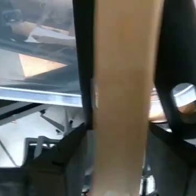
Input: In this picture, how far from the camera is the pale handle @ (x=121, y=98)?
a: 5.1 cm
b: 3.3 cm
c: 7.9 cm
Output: c: 7.9 cm
